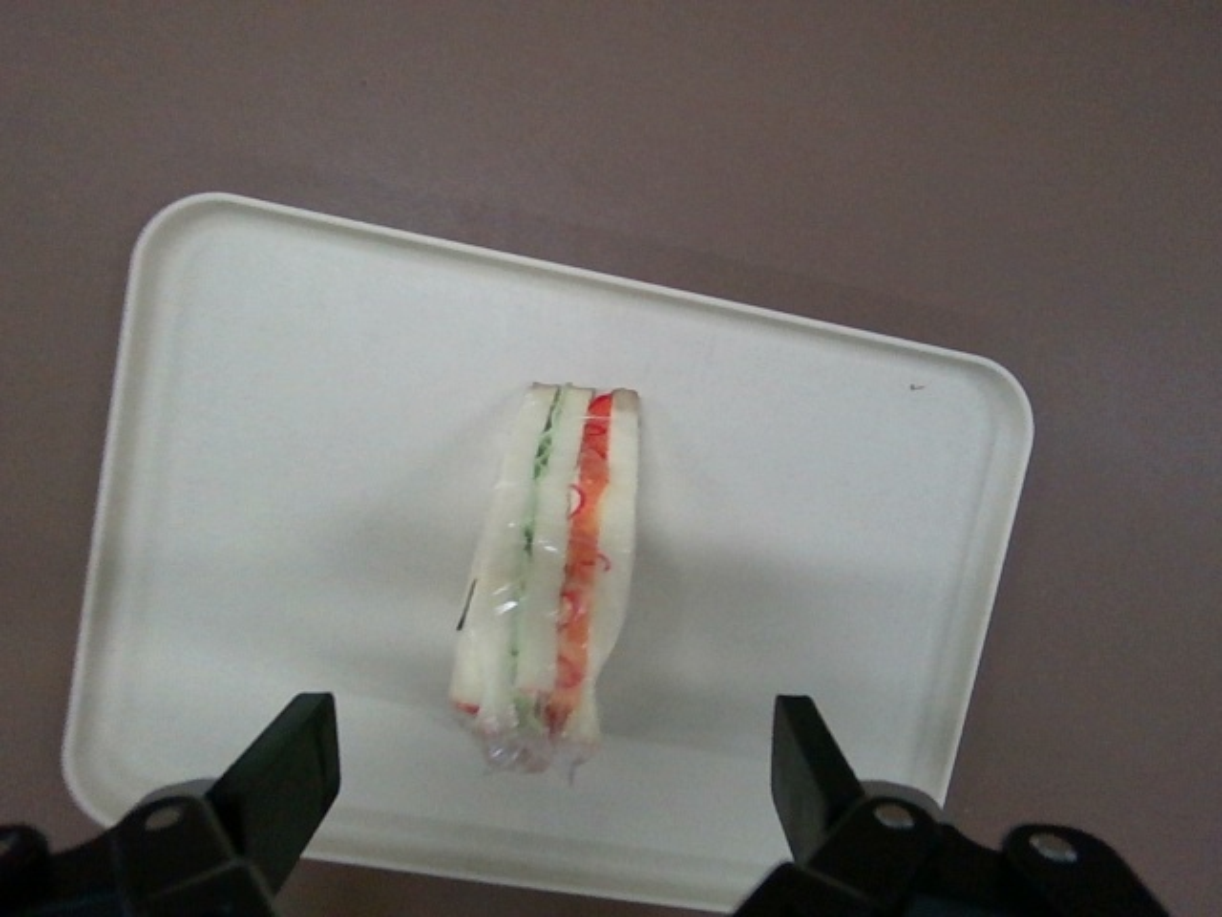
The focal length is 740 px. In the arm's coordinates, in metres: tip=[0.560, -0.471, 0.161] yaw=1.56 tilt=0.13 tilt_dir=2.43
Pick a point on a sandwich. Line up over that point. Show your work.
Sandwich: at (545, 574)
Where the gripper would land: (558, 607)
Gap right in the picture: about -0.004 m
Gap up in the picture: about 0.010 m
Picture right, in the arm's axes = (cos(yaw), sin(yaw)) = (cos(1.56), sin(1.56)) = (0.011, 1.000)
Picture up, in the arm's axes = (-sin(yaw), cos(yaw)) = (-1.000, 0.011)
Move = gap right * picture right + gap up * picture up = -0.004 * (0.011, 1.000) + 0.010 * (-1.000, 0.011) = (-0.010, -0.004) m
Target = tip + move = (0.560, -0.471) + (-0.010, -0.004) = (0.550, -0.475) m
Length of the move = sqrt((-0.010)^2 + (-0.004)^2) = 0.011 m
Already lined up (within 0.02 m)? 0.011 < 0.02, so yes
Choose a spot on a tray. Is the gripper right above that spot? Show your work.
Tray: at (251, 383)
Where the gripper would land: (558, 607)
Gap right in the picture: about -0.123 m
Gap up in the picture: about 0.079 m
Picture right, in the arm's axes = (cos(yaw), sin(yaw)) = (cos(1.56), sin(1.56)) = (0.011, 1.000)
Picture up, in the arm's axes = (-sin(yaw), cos(yaw)) = (-1.000, 0.011)
Move = gap right * picture right + gap up * picture up = -0.123 * (0.011, 1.000) + 0.079 * (-1.000, 0.011) = (-0.080, -0.122) m
Target = tip + move = (0.560, -0.471) + (-0.080, -0.122) = (0.480, -0.593) m
Length of the move = sqrt((-0.080)^2 + (-0.122)^2) = 0.146 m
Lined up (within 0.02 m)? 0.146 >= 0.02, so no
